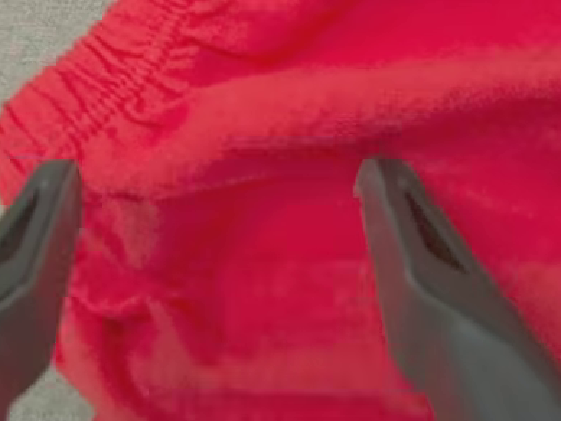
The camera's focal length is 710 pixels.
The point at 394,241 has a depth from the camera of 0.09 meters.
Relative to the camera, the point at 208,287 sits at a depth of 0.13 meters.
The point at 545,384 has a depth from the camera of 0.07 meters.
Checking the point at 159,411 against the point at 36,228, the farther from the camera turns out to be the point at 159,411.
